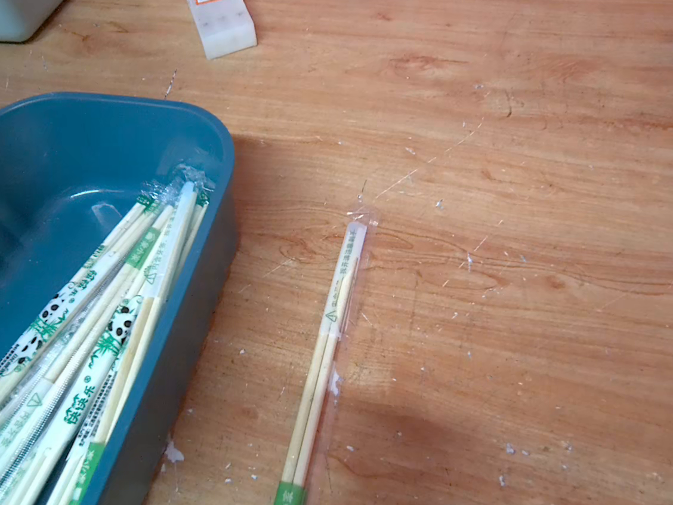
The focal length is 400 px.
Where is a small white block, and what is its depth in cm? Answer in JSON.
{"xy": [224, 23], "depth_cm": 35.5}
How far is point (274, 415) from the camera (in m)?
0.21
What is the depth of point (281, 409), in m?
0.21
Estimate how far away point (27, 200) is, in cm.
26.2
